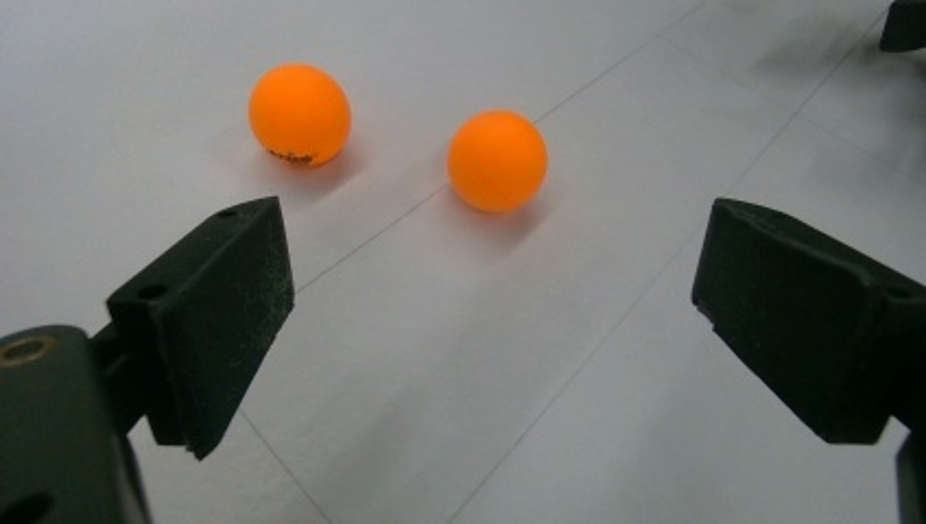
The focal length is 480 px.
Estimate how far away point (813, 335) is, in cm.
7.0
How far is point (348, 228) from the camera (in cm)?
19.1
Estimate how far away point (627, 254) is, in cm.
20.0
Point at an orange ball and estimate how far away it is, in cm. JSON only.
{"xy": [298, 108], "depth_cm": 17.9}
